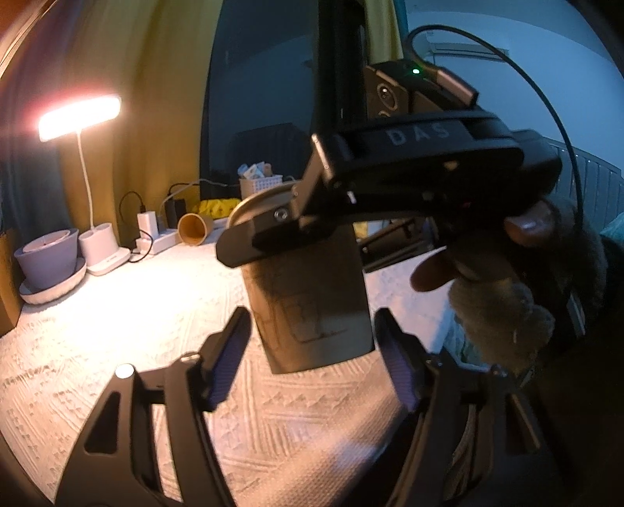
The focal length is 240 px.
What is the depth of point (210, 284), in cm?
32.3
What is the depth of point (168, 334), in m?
0.21
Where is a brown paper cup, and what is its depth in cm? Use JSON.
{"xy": [308, 302], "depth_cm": 9.7}
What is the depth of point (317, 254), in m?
0.10
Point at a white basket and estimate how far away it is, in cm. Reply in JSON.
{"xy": [250, 187], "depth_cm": 61.7}
